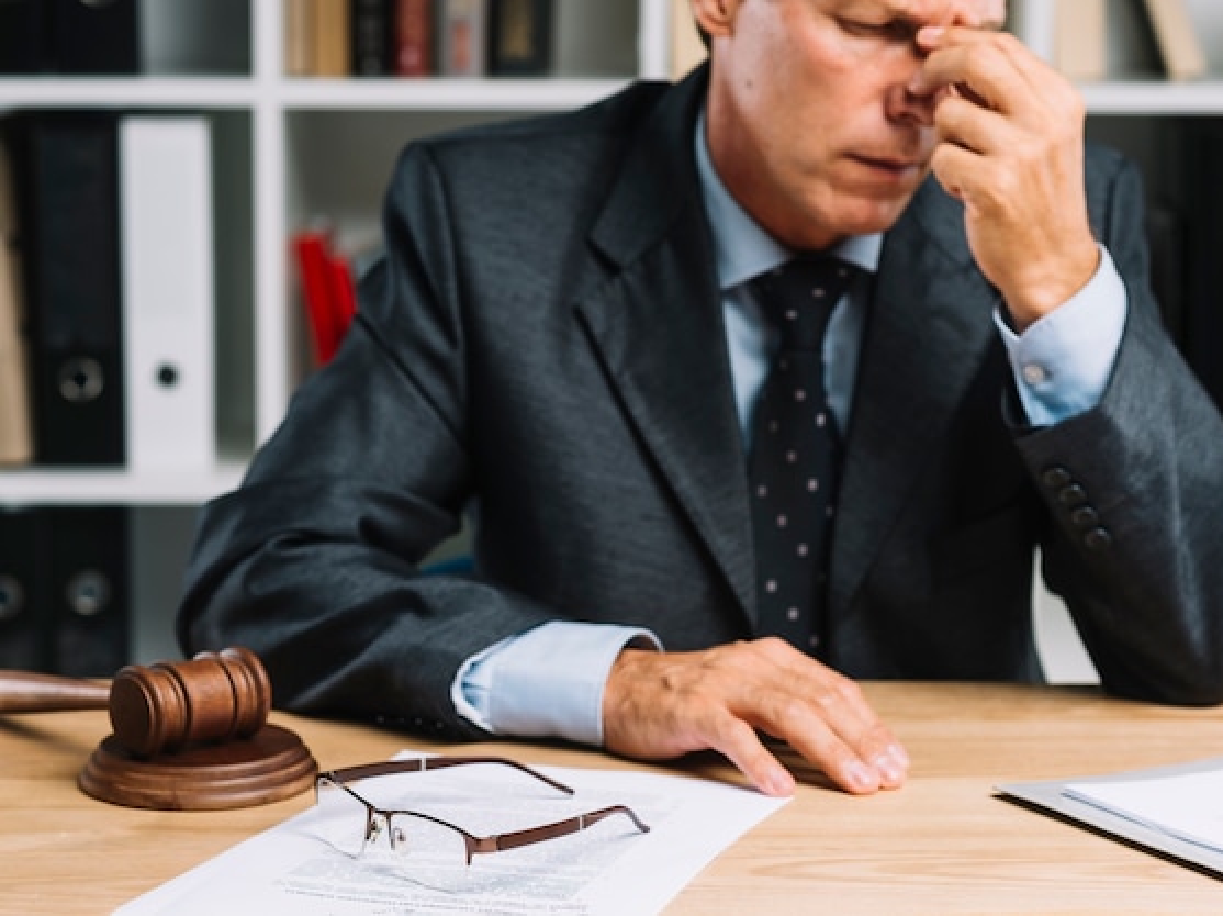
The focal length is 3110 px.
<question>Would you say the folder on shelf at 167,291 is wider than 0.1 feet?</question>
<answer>Yes.</answer>
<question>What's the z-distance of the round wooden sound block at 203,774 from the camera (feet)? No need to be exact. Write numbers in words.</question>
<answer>Five feet.</answer>
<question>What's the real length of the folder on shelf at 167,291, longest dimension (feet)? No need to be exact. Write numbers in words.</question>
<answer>One foot.</answer>
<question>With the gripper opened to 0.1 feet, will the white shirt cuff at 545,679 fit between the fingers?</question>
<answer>No.</answer>
